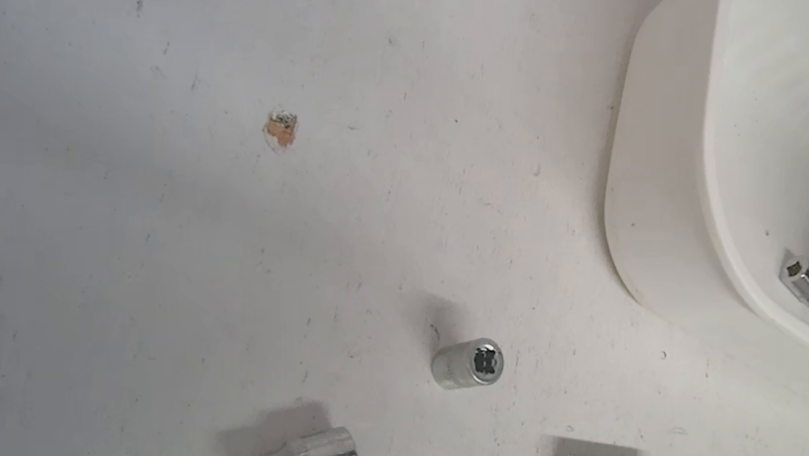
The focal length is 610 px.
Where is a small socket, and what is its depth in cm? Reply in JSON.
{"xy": [469, 365], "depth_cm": 19.6}
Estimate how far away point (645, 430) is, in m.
0.266
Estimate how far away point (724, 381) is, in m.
0.301
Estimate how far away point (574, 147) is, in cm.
25.9
